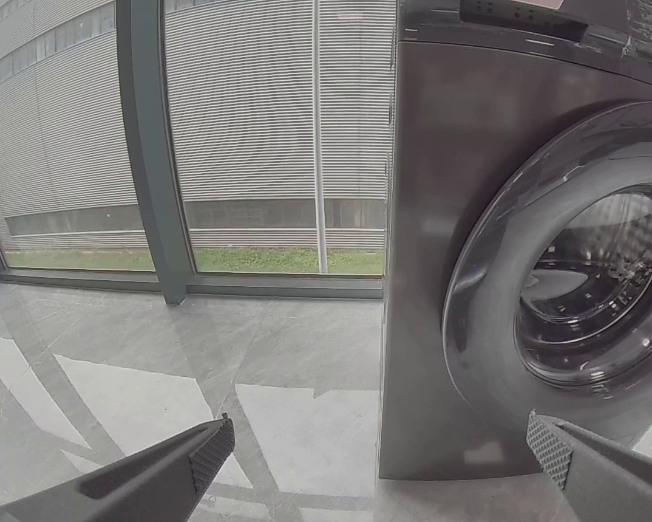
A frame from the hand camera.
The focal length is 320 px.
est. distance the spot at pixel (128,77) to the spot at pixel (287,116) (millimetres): 532
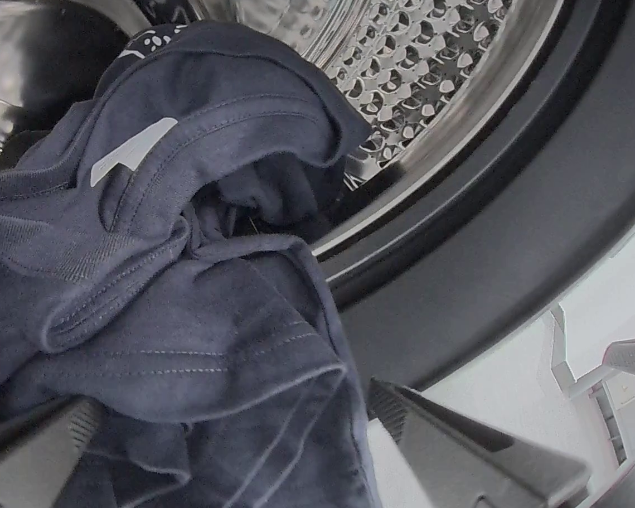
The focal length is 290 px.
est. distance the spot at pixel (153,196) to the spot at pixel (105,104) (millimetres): 46
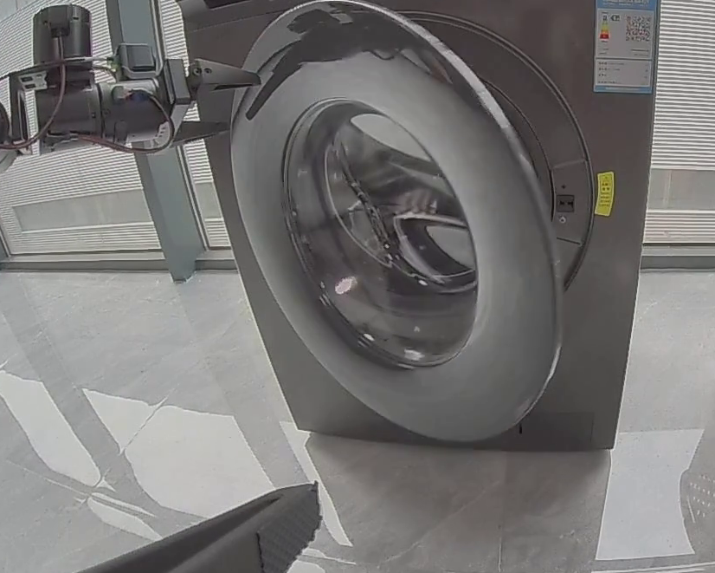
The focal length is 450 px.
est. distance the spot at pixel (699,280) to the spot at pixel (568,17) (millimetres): 1043
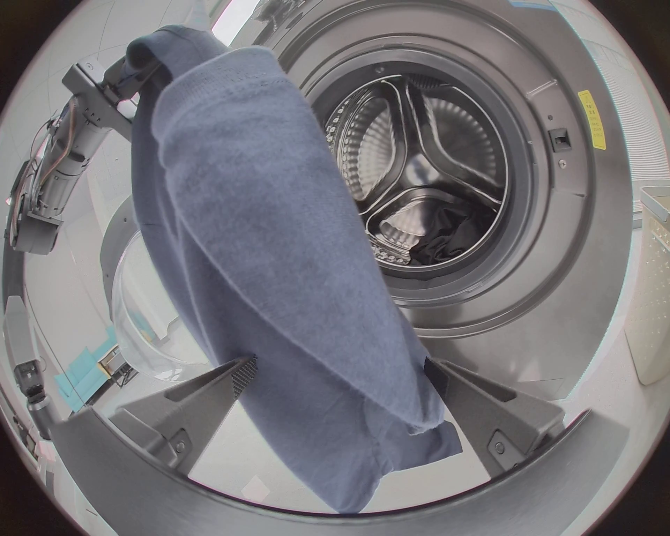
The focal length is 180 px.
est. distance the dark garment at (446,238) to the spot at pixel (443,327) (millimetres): 153
